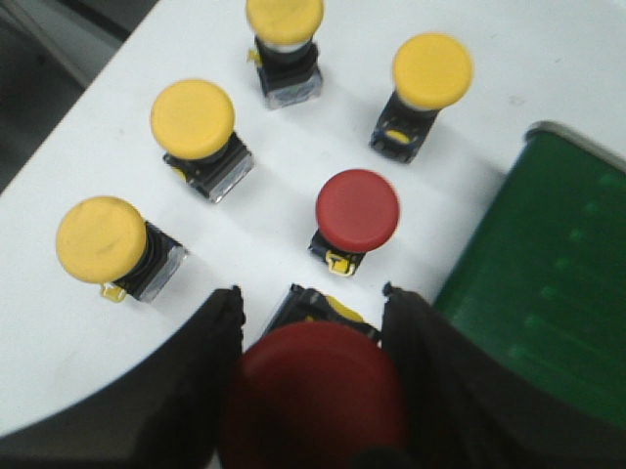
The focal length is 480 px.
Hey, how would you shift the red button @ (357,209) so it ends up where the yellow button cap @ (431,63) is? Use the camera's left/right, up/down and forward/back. Right: 3.7 cm, up: 7.0 cm, forward: 1.6 cm.
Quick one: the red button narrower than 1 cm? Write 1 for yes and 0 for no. 0
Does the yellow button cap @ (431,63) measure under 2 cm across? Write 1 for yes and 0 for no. 0
